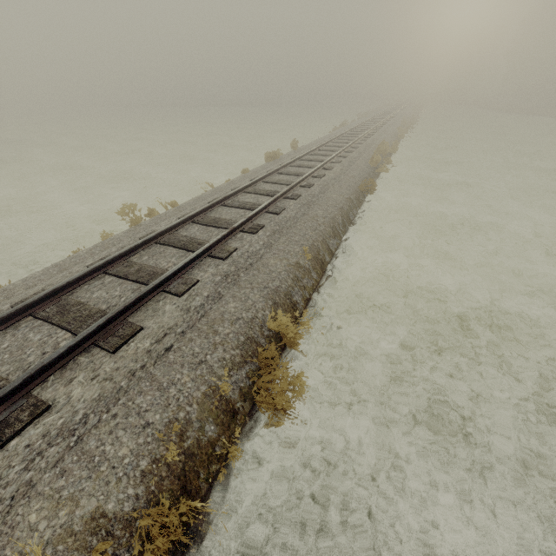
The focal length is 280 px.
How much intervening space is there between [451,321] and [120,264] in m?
7.25

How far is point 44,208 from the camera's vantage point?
12.0 metres

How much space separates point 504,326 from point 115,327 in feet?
24.9

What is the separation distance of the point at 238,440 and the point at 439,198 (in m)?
13.7

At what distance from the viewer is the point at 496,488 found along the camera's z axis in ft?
11.5

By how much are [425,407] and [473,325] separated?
2668mm

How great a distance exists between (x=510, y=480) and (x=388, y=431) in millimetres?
1487

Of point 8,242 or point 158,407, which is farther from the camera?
point 8,242

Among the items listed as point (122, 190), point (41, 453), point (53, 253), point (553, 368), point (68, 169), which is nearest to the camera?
point (41, 453)

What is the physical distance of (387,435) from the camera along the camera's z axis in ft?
13.2

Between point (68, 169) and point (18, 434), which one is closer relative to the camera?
point (18, 434)

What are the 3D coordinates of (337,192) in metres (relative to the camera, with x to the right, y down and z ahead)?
(2.20, -3.17, 10.30)

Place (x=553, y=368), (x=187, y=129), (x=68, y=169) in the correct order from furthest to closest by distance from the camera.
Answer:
(x=187, y=129), (x=68, y=169), (x=553, y=368)

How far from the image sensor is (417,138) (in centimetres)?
2717

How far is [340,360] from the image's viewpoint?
5.19 meters

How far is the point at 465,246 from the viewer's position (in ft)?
30.0

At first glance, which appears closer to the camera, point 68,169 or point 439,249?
point 439,249

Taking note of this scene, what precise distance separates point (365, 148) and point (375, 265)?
11.9m

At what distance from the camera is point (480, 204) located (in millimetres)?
12266

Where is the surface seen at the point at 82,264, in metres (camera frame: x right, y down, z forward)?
(-4.25, -0.29, 6.05)
